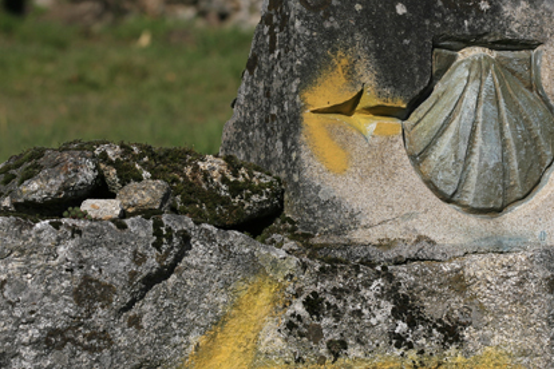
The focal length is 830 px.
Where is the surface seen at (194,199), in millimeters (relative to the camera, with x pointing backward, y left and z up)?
(-2698, 262, -51)

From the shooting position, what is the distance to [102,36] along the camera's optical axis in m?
9.16

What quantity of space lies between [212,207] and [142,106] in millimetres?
4578

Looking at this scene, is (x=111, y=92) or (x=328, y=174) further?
(x=111, y=92)

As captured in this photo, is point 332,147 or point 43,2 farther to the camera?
point 43,2

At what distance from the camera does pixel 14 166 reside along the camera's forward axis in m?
2.77

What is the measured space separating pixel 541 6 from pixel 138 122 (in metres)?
4.08

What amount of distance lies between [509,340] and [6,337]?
1.45 m

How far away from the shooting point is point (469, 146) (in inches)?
112

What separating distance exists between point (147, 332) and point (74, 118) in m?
4.59

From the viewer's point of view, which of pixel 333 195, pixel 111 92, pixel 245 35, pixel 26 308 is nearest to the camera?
pixel 26 308

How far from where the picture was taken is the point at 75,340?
2250 millimetres

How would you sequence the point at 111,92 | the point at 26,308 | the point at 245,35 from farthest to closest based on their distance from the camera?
the point at 245,35 > the point at 111,92 > the point at 26,308

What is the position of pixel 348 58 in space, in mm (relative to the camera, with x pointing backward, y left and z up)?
(-2707, -235, 412)

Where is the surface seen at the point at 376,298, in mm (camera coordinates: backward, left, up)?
(-2505, -305, -350)

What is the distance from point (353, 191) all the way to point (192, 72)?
219 inches

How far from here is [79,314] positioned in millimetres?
2258

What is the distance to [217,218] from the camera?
8.82 feet

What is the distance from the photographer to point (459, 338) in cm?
250

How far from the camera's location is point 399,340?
2470 millimetres

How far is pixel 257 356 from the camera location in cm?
240

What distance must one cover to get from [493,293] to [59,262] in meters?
1.30
